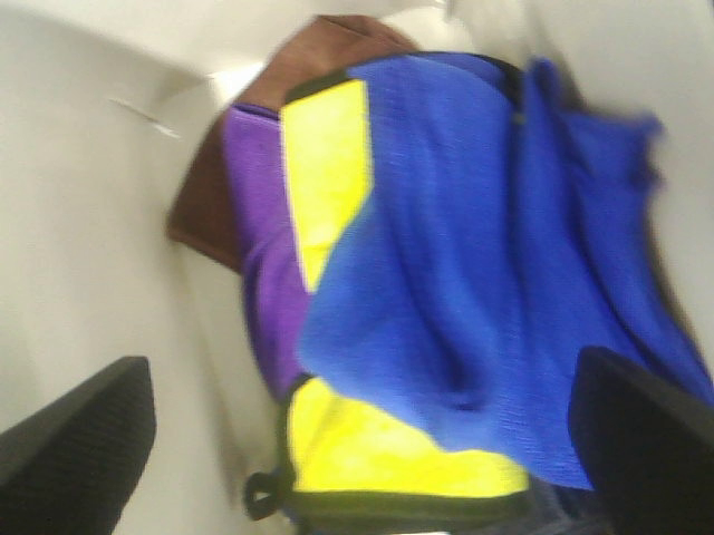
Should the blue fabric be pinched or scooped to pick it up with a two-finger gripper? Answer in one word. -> Pinched
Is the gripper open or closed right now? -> The gripper is open.
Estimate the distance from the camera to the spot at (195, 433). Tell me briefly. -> That's 0.368m.
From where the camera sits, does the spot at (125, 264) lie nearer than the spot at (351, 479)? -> nope
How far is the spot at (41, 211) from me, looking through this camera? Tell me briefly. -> Close to 0.368m.
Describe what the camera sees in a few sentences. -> Several pieces of fabric are piled together inside a pale, smooth-walled container. The fabrics are blue, yellow, purple, brown and black. Two dark, blurry gripper fingers show at the lower left and lower right edges.
